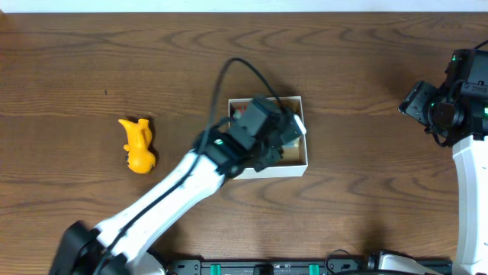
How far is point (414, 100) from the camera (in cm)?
63.6
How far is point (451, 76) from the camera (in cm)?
53.7
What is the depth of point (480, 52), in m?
0.495
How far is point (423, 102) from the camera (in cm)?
63.3
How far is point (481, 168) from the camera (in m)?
0.431
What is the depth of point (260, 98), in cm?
57.3
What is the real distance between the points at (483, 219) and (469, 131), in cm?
11.1
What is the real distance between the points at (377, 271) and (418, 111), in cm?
31.8
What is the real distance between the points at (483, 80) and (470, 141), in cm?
11.5
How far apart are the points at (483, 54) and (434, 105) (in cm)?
11.2
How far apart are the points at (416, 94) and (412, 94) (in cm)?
2.1
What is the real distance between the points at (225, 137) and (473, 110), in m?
0.343
